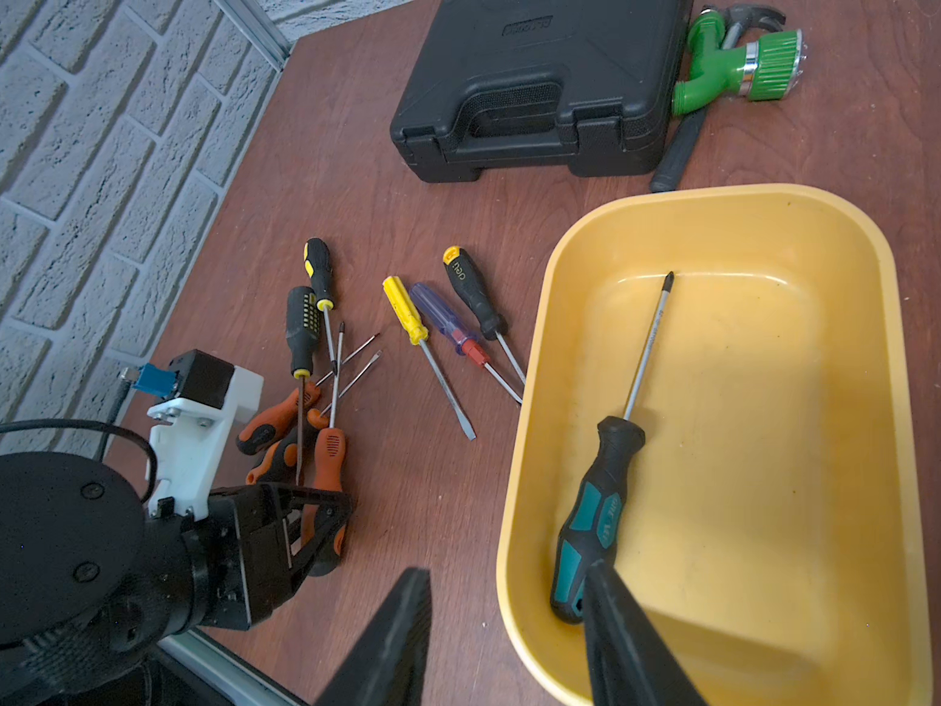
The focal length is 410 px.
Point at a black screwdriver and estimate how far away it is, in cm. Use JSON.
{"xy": [466, 279], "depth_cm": 33.3}
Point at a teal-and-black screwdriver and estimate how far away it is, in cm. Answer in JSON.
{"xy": [587, 540], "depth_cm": 22.2}
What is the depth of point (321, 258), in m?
0.428
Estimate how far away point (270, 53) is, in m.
0.704
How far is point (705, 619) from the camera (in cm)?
21.5
